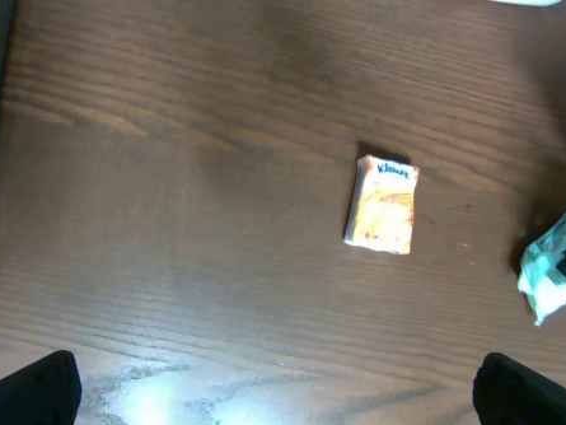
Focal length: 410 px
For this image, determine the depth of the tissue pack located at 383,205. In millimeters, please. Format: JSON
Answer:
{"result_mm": 333}
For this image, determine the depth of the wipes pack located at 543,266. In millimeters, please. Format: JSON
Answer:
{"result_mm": 356}
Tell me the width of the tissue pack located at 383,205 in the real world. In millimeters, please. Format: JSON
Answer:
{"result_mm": 50}
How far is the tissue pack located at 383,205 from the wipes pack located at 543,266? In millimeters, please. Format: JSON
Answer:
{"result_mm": 157}
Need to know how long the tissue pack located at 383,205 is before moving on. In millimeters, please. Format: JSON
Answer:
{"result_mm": 75}
